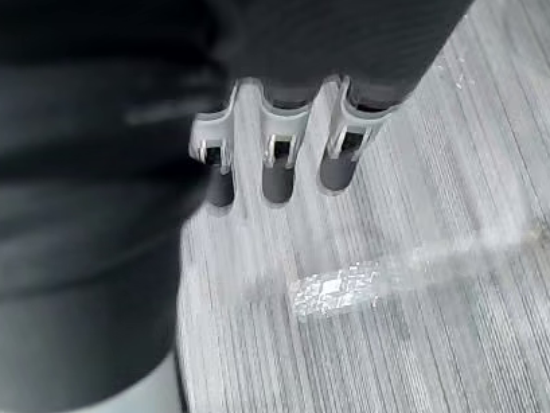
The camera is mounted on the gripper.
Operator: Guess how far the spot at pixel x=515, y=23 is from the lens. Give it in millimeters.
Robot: 571 millimeters
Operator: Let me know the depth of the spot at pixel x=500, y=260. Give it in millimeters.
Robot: 519 millimeters
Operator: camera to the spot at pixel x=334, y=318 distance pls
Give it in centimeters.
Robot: 59.3 centimeters
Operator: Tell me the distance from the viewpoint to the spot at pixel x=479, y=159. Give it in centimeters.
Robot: 55.5 centimeters
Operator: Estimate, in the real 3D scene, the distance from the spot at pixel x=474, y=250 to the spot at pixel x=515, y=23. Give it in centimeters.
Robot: 31.1 centimeters
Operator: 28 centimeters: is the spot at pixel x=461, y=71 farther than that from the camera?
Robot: yes
